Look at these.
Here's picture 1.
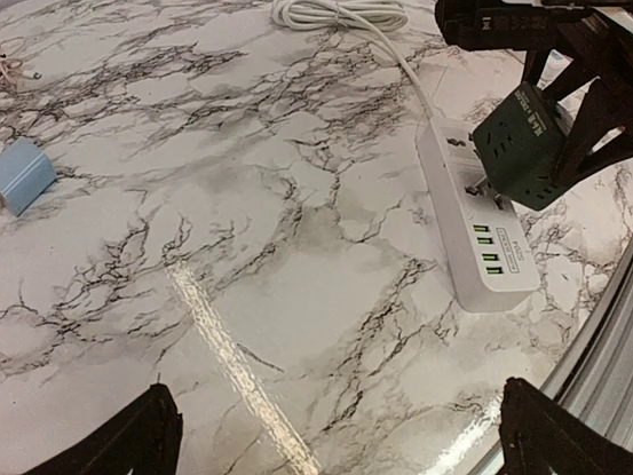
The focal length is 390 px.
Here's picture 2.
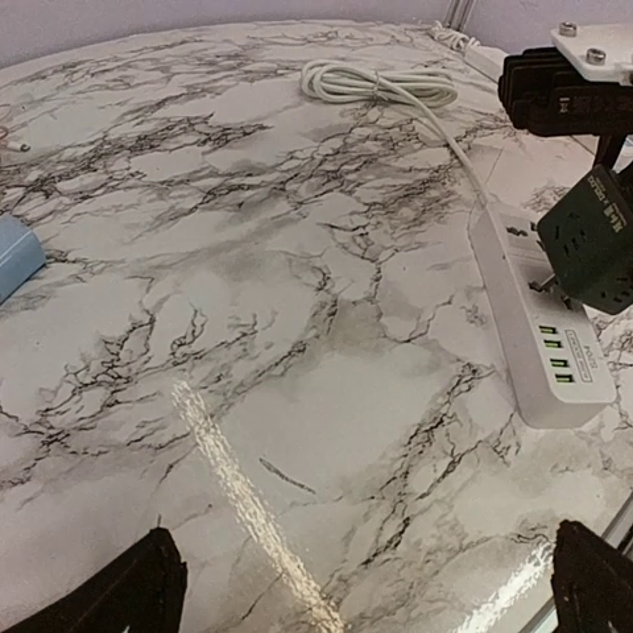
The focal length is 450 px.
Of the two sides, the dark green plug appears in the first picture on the right.
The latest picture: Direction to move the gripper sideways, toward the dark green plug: right.
